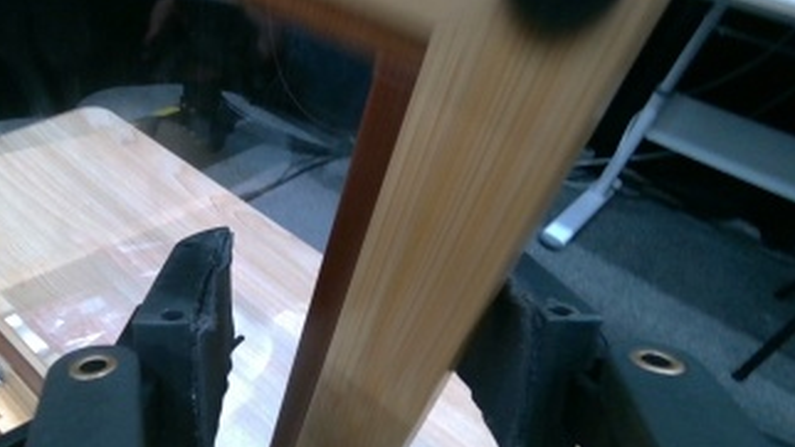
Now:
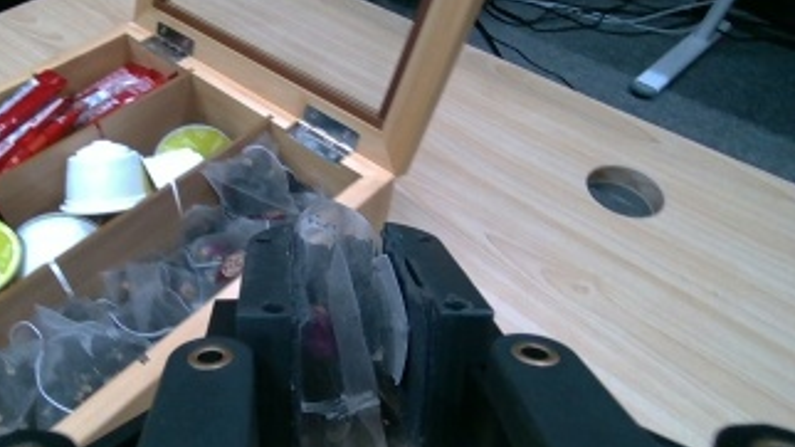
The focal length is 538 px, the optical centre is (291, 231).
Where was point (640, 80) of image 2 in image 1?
[548, 231]
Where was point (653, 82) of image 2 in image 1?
[559, 234]
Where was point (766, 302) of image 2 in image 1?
out of view
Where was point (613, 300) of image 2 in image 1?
out of view
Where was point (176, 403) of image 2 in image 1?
on the gripper
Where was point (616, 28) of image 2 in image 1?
hidden
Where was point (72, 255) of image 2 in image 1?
out of view
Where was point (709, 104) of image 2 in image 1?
[609, 260]
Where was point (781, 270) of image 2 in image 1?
out of view
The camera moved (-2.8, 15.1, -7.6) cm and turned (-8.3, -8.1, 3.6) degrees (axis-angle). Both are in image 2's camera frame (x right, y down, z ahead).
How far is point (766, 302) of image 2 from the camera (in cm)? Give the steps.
Same point in image 1: out of view, so can't triangulate
Depth by eye ≈ 30.9 cm
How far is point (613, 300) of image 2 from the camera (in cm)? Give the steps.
Same point in image 1: out of view, so can't triangulate
Depth by eye ≈ 31.1 cm
